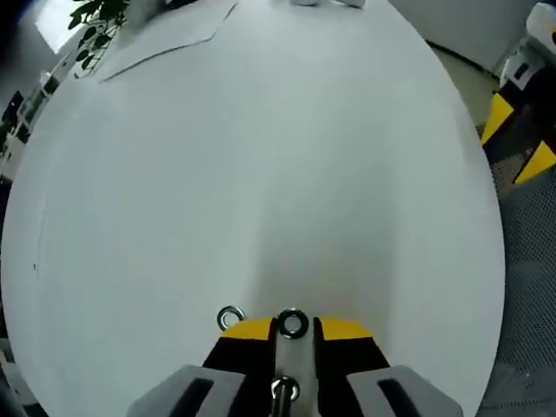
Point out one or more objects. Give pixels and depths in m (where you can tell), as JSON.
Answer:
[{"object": "white round worktop", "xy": [260, 157], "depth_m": 0.155}, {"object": "flat silver steel ring washer", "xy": [292, 323]}, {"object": "upright silver threaded stud", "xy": [279, 415]}]

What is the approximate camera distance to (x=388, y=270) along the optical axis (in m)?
0.12

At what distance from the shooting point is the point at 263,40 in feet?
0.69

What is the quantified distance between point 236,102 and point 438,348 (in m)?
0.26

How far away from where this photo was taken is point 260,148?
157 millimetres

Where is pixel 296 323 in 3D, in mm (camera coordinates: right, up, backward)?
(11, -71, -119)

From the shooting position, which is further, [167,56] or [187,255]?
[167,56]

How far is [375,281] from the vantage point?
12.1 cm

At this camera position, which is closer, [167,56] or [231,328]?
[231,328]

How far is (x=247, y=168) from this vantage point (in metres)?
0.15

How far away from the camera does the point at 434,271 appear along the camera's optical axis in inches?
4.62

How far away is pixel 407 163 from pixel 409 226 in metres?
0.05

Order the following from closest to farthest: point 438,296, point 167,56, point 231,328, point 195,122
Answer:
point 231,328
point 438,296
point 195,122
point 167,56

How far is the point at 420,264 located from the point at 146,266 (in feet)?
0.66

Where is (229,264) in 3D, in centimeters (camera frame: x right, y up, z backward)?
(-3.2, -3.6, -13.4)

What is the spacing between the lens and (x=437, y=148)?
0.14 m

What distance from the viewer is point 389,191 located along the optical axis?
0.14m

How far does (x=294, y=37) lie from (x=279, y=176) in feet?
0.67
